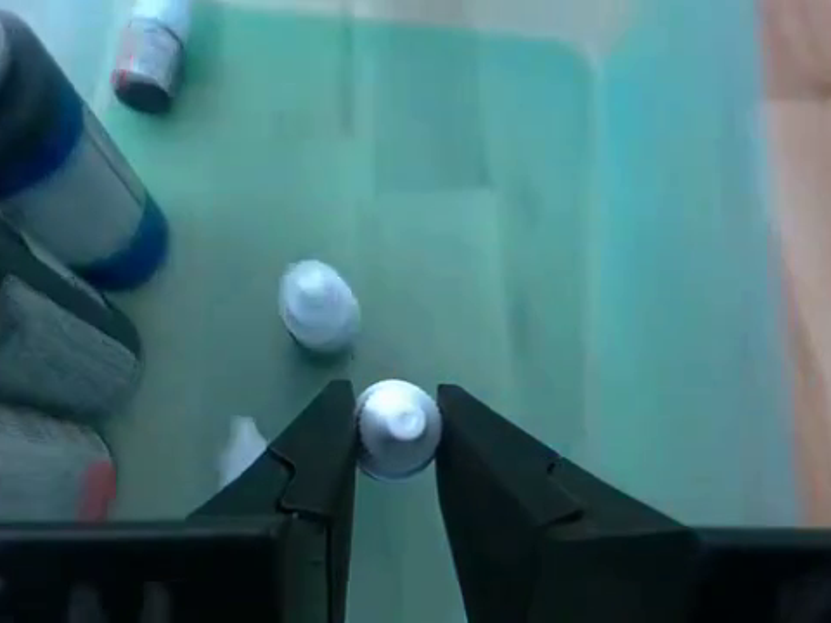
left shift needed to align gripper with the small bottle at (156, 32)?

yes

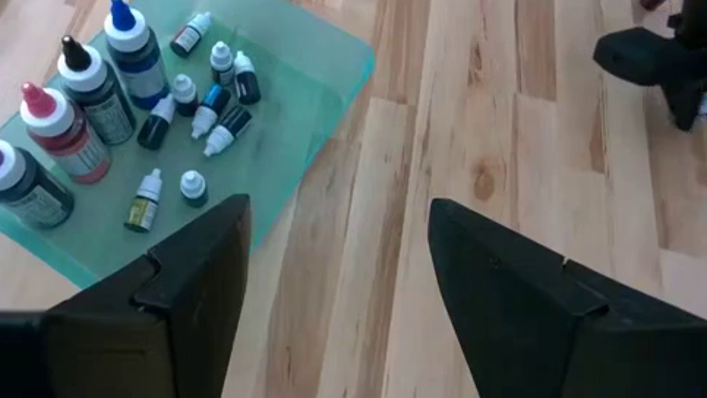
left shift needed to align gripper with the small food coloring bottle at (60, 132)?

yes

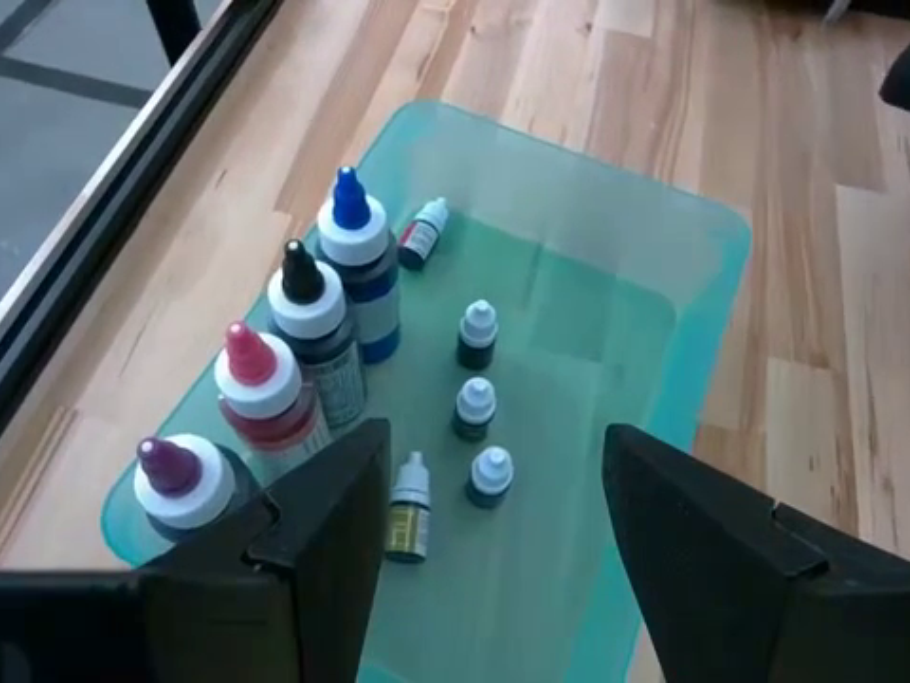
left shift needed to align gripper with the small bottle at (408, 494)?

yes

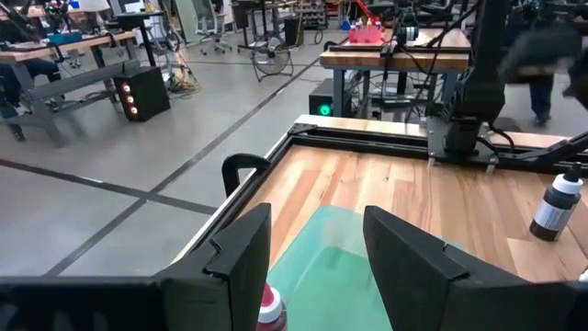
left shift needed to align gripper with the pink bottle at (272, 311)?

yes

